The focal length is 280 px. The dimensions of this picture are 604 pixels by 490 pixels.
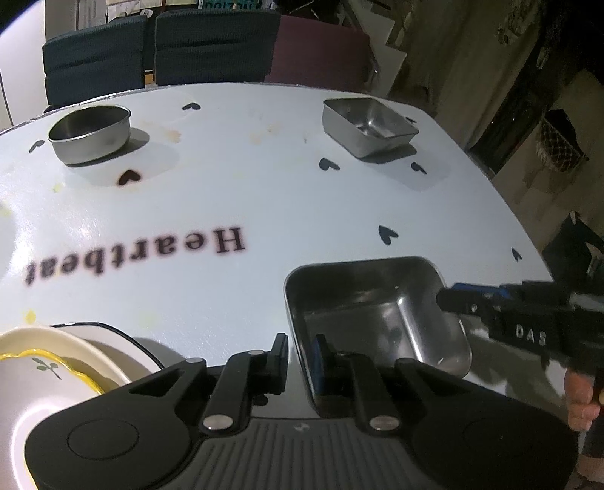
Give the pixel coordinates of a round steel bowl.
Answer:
(91, 133)

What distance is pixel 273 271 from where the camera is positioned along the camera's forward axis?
0.232m

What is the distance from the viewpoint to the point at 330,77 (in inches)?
59.98

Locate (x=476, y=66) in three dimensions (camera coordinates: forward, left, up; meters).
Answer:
(1.557, -1.512, 1.813)

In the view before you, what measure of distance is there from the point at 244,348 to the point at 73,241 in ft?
0.618

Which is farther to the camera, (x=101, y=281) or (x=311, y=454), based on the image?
(x=101, y=281)

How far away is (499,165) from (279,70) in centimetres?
191.9

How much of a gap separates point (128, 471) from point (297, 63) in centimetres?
185.9

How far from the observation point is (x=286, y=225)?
0.857ft

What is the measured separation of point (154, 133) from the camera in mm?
291

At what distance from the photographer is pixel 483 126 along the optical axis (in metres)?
1.830

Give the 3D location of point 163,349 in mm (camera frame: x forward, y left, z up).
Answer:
(177, 97, -52)

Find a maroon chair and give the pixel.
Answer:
(321,53)

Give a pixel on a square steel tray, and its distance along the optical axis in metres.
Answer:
(373,312), 0.235 metres

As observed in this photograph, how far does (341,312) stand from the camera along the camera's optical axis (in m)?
0.230

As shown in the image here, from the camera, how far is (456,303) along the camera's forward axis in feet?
0.637

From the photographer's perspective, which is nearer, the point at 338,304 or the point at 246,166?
the point at 338,304

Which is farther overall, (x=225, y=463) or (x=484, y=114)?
(x=484, y=114)

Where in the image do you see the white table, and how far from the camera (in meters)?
[264, 195], 0.275 meters

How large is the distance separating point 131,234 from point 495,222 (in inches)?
19.94

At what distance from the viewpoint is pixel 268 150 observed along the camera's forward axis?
0.315 meters
